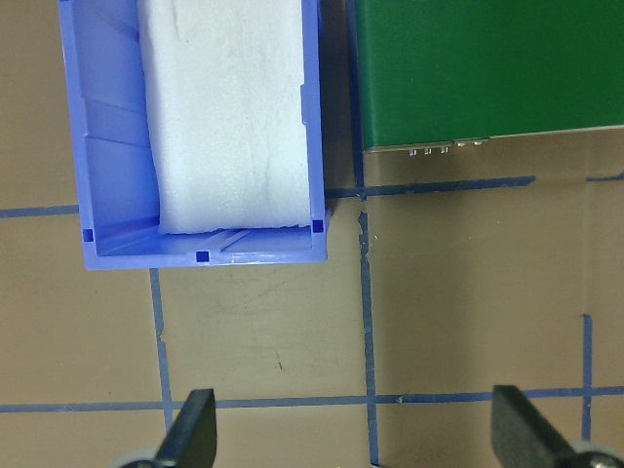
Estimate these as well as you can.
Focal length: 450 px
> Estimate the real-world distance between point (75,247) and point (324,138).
31.0 centimetres.
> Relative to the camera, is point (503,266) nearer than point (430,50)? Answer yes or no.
No.
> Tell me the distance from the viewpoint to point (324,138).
48.7 centimetres.
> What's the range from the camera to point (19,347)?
54.0 centimetres.
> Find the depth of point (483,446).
52.0 centimetres.
